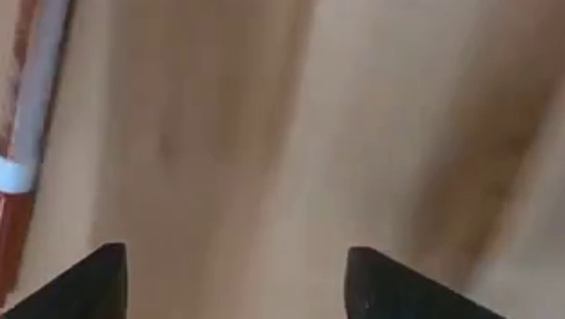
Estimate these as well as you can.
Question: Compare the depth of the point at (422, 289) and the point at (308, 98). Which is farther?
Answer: the point at (308, 98)

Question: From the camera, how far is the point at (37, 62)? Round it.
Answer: 5 inches

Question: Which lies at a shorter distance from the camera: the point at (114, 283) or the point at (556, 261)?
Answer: the point at (114, 283)

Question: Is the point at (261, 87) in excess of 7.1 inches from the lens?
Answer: no

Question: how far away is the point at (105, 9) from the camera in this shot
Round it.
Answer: 5 inches

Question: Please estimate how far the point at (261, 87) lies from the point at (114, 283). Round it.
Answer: 2 inches

